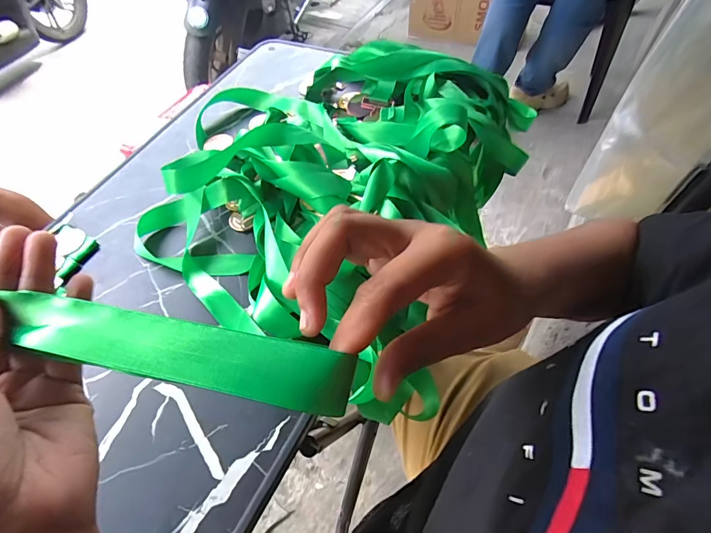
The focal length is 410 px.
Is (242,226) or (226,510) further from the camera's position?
(242,226)

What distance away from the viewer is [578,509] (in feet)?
0.654

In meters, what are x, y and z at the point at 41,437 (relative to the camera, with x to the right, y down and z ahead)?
(-0.134, 0.073, 0.163)

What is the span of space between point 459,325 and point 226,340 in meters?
0.107

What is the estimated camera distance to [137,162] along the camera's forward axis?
1.706 feet

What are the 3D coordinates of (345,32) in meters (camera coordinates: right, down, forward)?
(-0.070, -1.324, 2.292)

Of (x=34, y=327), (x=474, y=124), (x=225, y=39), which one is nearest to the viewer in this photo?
(x=34, y=327)

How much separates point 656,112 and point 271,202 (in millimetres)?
581

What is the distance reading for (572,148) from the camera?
140.6cm

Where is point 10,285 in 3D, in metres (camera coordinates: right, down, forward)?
(-0.165, 0.009, 0.180)

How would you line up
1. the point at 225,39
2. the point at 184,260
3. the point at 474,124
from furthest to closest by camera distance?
the point at 225,39
the point at 474,124
the point at 184,260

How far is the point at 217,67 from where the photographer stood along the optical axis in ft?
5.967

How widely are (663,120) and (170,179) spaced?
690mm

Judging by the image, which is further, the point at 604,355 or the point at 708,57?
the point at 708,57

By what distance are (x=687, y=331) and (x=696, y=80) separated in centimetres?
54.2

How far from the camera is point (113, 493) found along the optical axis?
29.2 centimetres

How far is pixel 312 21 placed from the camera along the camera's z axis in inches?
90.91

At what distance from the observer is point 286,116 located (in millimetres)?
527

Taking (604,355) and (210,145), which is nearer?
(604,355)

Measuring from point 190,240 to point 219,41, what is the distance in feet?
5.488

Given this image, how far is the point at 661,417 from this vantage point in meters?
0.198

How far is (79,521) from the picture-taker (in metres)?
0.151

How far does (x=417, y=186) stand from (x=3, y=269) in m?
0.354
